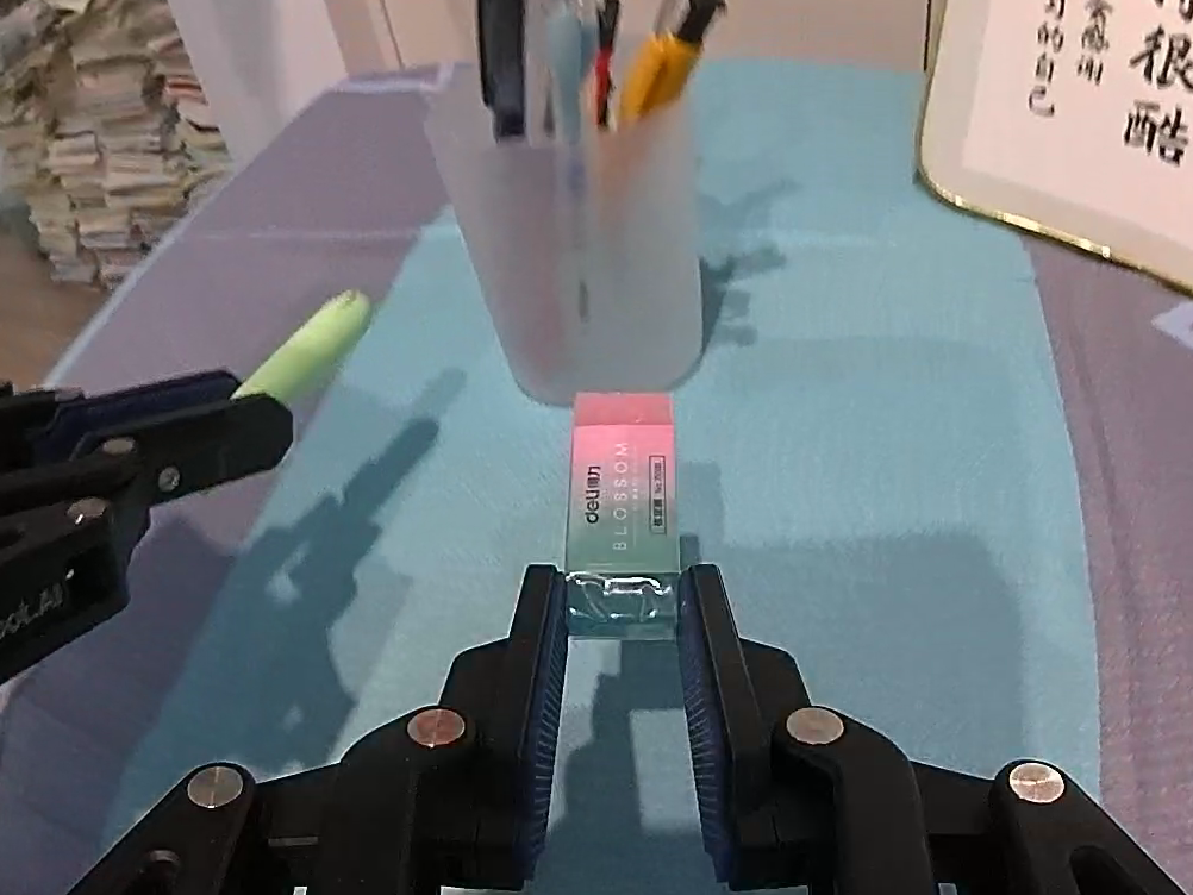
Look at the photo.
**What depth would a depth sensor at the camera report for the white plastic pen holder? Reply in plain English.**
Depth: 20 centimetres.

